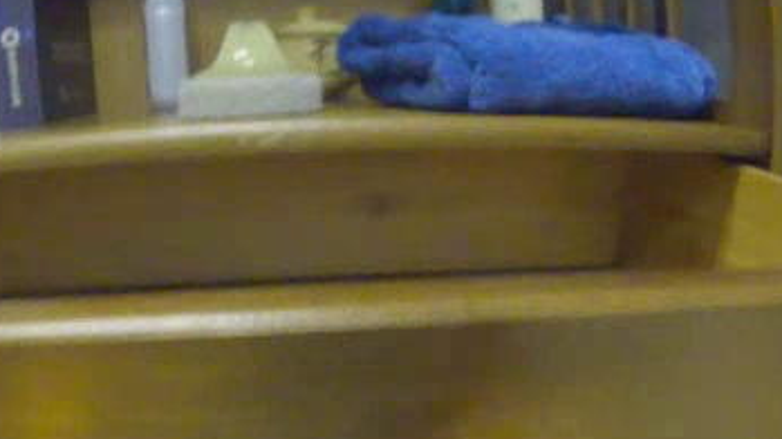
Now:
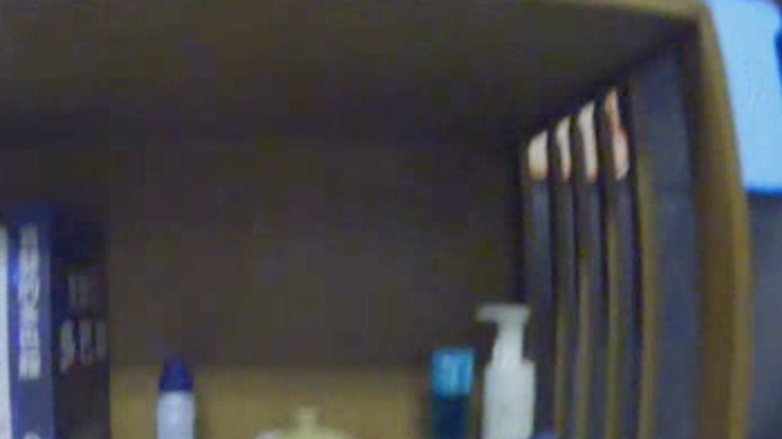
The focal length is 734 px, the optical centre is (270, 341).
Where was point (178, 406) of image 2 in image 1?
[167, 2]
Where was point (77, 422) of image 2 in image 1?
[58, 30]
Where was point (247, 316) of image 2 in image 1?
out of view
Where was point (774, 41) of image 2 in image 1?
out of view
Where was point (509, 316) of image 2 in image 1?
out of view
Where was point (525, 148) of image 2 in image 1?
out of view
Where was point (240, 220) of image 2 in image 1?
out of view
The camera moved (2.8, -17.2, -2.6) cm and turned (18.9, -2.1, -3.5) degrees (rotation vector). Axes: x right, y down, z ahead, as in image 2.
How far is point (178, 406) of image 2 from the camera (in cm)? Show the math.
Same point in image 1: (167, 2)
Lens distortion: too large to triangulate
Estimated depth: about 58.2 cm
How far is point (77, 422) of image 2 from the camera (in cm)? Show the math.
Same point in image 1: (58, 30)
Lens distortion: too large to triangulate
Estimated depth: about 57.5 cm
